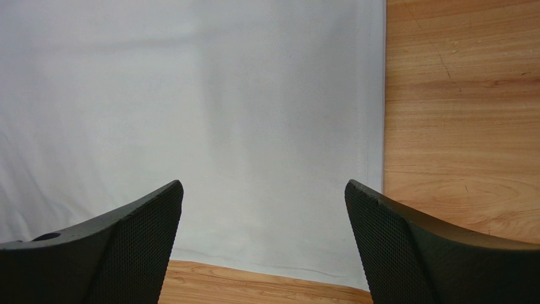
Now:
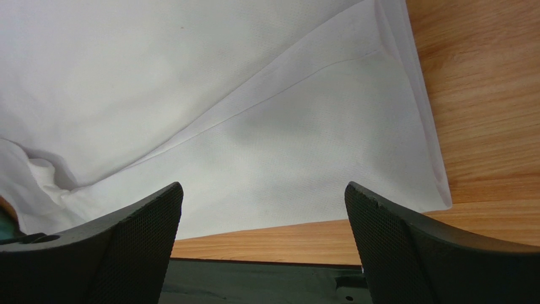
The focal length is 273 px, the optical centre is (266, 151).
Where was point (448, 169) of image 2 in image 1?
hidden
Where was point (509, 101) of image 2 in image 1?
hidden
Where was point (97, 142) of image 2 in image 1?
hidden
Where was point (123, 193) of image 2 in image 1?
hidden
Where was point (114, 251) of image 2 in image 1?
on the gripper
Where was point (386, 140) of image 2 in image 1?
hidden
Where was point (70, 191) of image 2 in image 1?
hidden
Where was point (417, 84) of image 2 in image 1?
hidden
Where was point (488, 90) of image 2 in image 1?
hidden
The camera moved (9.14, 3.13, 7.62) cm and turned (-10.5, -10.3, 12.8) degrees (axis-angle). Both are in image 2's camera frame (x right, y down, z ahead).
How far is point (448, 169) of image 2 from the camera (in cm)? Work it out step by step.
In image 1: hidden, so can't triangulate
Depth by eye ≈ 14.9 cm
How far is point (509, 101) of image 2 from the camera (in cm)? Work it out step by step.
In image 1: hidden, so can't triangulate
Depth by eye ≈ 12.3 cm
